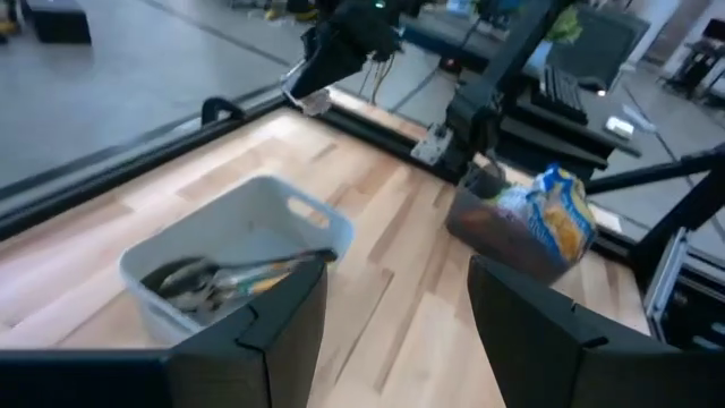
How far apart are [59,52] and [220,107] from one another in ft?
9.08

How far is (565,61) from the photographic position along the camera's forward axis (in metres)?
1.53

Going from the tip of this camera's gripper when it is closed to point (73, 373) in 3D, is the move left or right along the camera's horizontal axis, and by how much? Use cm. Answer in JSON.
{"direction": "left", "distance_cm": 3.9}

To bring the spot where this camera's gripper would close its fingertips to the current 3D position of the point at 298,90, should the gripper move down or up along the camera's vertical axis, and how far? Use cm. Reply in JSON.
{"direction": "up", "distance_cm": 14.8}

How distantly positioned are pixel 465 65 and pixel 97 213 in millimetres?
958

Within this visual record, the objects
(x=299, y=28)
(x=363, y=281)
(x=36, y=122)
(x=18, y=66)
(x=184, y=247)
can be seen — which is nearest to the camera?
(x=184, y=247)

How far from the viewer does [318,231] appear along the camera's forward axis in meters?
0.44

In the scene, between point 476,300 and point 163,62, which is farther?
point 163,62

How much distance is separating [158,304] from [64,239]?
0.20 metres

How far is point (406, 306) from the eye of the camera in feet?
1.46

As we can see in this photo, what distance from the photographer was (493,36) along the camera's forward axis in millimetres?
1194

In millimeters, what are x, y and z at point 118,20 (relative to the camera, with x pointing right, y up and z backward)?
(-2153, 1621, -3155)

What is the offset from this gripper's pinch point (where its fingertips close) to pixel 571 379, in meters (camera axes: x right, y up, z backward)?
(0.025, -0.010, 0.048)

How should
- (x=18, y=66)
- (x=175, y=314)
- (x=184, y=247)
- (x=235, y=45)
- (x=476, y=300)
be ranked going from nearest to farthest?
(x=476, y=300), (x=175, y=314), (x=184, y=247), (x=18, y=66), (x=235, y=45)

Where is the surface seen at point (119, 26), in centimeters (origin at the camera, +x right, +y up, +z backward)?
(-208.1, 152.6, -306.3)

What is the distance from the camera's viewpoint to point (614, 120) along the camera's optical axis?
3.654 ft

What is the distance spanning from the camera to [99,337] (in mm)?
326

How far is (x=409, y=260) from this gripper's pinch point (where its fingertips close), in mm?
407

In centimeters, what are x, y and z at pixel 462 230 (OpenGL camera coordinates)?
(15.0, -3.6, -57.0)

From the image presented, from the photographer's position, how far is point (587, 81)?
139.3 cm

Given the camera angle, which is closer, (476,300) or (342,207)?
(476,300)

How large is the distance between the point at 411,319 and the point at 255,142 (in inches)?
15.71

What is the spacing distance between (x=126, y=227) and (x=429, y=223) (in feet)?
1.36

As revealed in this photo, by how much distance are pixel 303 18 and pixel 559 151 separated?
444.7 centimetres

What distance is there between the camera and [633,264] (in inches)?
25.16

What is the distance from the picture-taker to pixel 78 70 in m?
2.39
